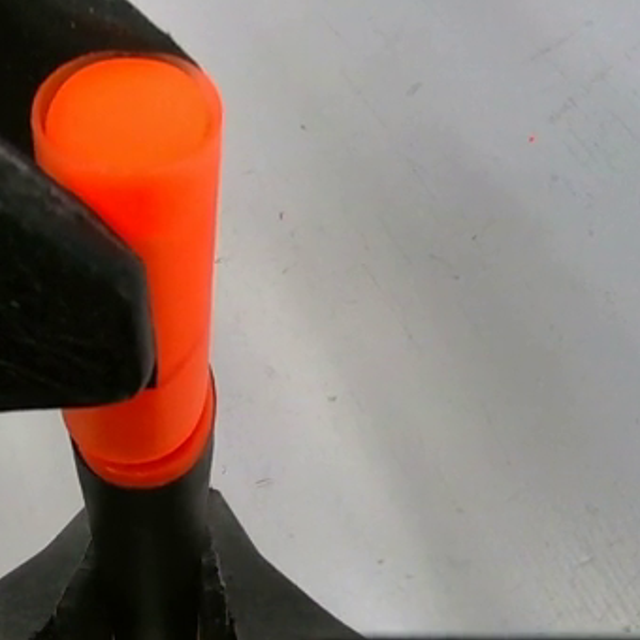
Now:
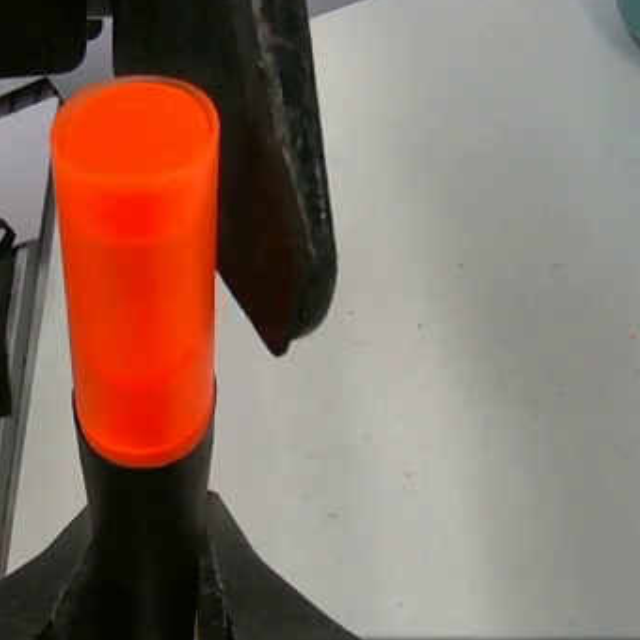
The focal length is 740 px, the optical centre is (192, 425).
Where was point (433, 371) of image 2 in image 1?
[317, 263]
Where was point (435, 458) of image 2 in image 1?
[357, 367]
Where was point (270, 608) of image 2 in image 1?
on the gripper
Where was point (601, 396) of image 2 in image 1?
[522, 223]
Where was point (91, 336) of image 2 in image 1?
moved
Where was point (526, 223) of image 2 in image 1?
[358, 50]
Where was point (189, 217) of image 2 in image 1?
moved
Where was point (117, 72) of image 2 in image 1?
moved
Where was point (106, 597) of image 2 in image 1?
on the gripper
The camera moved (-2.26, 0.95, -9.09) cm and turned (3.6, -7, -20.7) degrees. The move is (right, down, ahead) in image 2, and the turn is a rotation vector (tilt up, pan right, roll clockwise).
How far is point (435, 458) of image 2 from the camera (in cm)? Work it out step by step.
In image 1: (357, 367)
Lens distortion: small
Corrected for the turn = (357, 367) rotated by (-3.6, 7, 20.7) degrees = (455, 492)
Shift in y = 492 − 458 = 34 px
Pixels from centre = 492 − 425 = 67 px
Depth = (focal length × move down − pixels from centre × move ahead) / shift = (740 × 0.95 − 67 × (-9.09)) / 34 = (703 − (-609.03)) / 34 = 1312.03 / 34 = 38.6 cm
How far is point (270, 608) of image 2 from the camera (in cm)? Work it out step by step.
In image 1: it moves with the camera, so can't triangulate
Estimated depth ≈ 8.6 cm
